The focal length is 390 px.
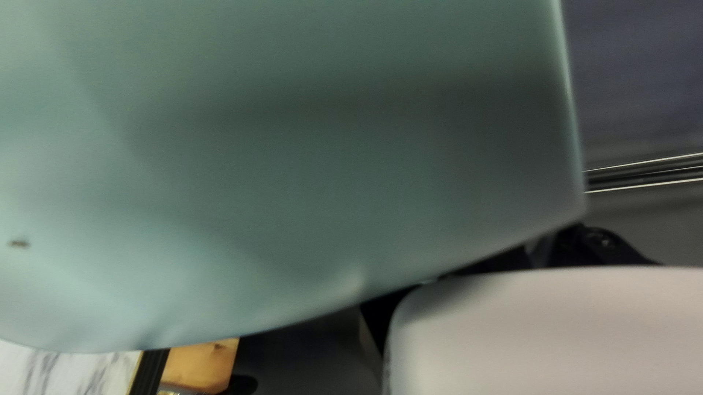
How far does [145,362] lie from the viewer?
0.44m

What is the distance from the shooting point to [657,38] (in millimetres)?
417

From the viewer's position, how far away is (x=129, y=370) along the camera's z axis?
425 mm

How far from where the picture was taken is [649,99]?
1.631ft

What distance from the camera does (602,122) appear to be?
0.54m

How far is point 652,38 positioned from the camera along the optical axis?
417 millimetres

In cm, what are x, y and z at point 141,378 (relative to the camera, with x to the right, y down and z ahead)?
(-23.0, 20.4, 43.5)

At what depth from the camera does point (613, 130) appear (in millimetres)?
558

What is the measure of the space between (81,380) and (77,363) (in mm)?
18

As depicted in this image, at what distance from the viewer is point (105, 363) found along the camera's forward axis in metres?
0.40

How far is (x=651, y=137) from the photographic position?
569 mm

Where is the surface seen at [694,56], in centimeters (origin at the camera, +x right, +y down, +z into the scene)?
(39.1, -15.8, 43.4)

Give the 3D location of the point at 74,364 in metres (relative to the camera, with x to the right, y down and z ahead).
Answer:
(-0.265, 0.163, 0.377)
